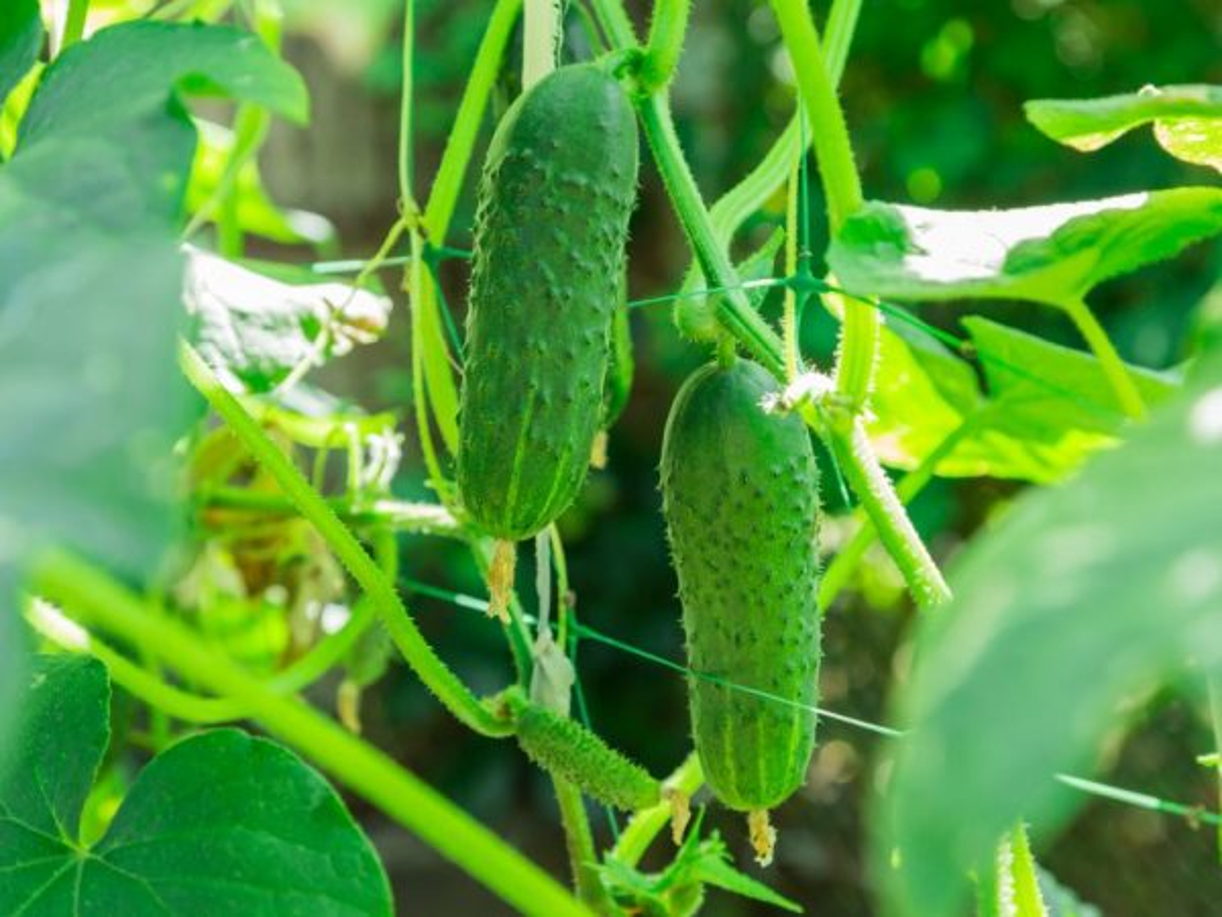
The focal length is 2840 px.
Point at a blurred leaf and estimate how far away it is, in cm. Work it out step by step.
Location: (153, 78)
Edge pixels: (35, 94), (292, 68)
Size in pixels = √((292 − 35)² + (94 − 68)²) = 258 px
Real size ≈ 5.7 cm
Depth = focal length × real size ÷ size in pixels = 2840 × 5.7 ÷ 258 = 62.7 cm
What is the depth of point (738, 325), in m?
0.698
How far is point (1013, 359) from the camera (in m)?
0.872
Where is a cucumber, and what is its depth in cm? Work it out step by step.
Location: (744, 583)
Edge pixels: (732, 367), (764, 844)
Size in pixels = √((764 − 732)² + (844 − 367)²) = 478 px
Real size ≈ 11.9 cm
Depth = focal length × real size ÷ size in pixels = 2840 × 11.9 ÷ 478 = 70.7 cm
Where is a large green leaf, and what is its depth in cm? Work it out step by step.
Location: (1013, 410)
Edge pixels: (874, 398), (1163, 398)
Size in pixels = 1163 − 874 = 289 px
Real size ≈ 9.2 cm
Depth = focal length × real size ÷ size in pixels = 2840 × 9.2 ÷ 289 = 90.4 cm
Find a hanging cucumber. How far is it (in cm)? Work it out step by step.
Location: (544, 300)
Edge pixels: (500, 610), (581, 64)
Size in pixels = √((581 − 500)² + (610 − 64)²) = 552 px
Real size ≈ 13.3 cm
Depth = focal length × real size ÷ size in pixels = 2840 × 13.3 ÷ 552 = 68.4 cm
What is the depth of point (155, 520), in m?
0.439
